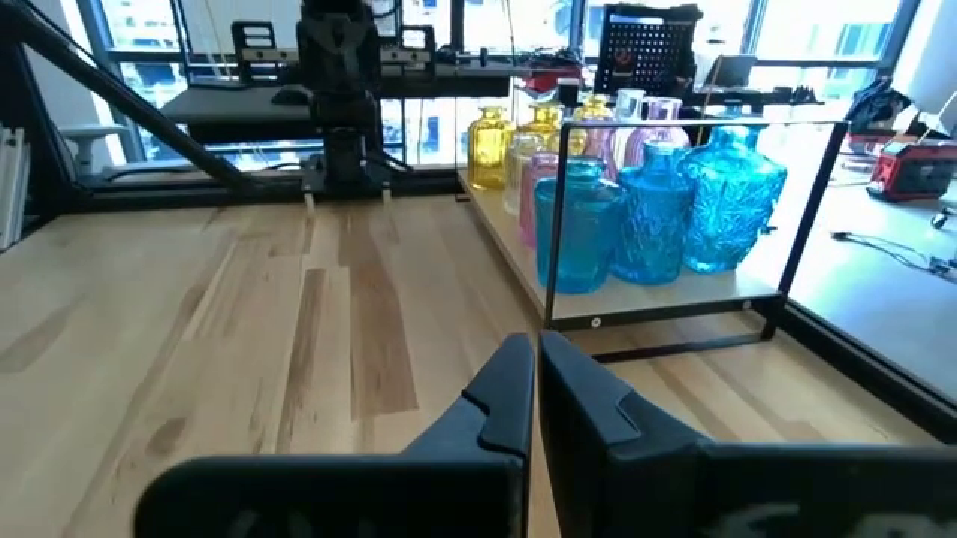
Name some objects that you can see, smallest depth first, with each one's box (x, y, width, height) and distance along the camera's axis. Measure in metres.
1. blue glass vase: [534, 157, 88, 137]; 0.348 m
2. shelf with black frame: [459, 120, 387, 242]; 0.372 m
3. blue glass vase: [679, 126, 108, 147]; 0.372 m
4. blue glass vase: [610, 140, 84, 145]; 0.375 m
5. pink glass vase: [519, 152, 40, 96]; 0.437 m
6. yellow glass bottle: [516, 102, 46, 50]; 0.562 m
7. yellow glass bottle: [468, 106, 46, 84]; 0.598 m
8. black mesh chair: [595, 4, 108, 92]; 2.311 m

